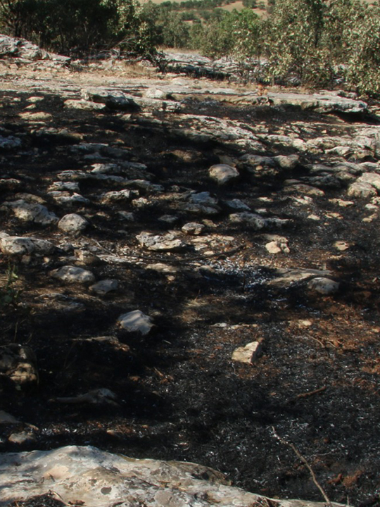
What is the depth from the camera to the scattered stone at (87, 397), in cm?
232.4
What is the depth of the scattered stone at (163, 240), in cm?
413.7
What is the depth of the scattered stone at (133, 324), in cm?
296.3
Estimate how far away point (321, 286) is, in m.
3.566
